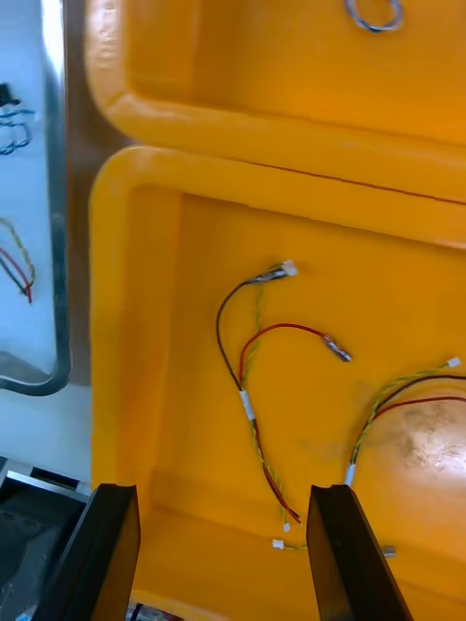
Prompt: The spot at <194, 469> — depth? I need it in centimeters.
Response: 29.5 centimeters.

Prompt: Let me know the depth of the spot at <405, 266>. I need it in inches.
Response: Depth: 8.0 inches.

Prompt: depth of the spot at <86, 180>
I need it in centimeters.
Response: 22.5 centimeters.

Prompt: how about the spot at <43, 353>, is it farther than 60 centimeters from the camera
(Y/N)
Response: N.

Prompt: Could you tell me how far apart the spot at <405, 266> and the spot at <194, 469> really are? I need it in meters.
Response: Around 0.210 meters.

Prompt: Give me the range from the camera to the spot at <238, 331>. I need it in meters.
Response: It's about 0.239 meters away.

